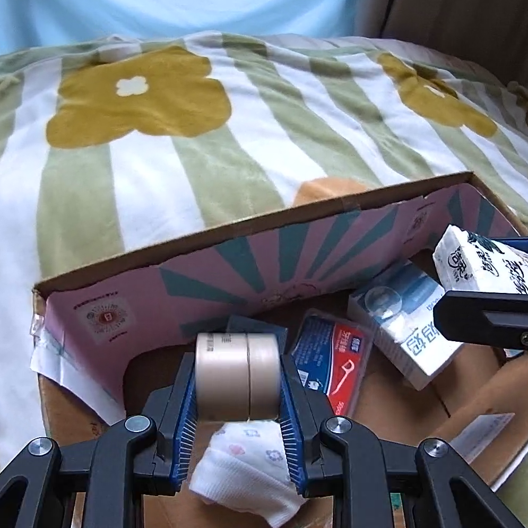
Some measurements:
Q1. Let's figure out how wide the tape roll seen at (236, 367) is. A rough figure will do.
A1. about 0.03 m

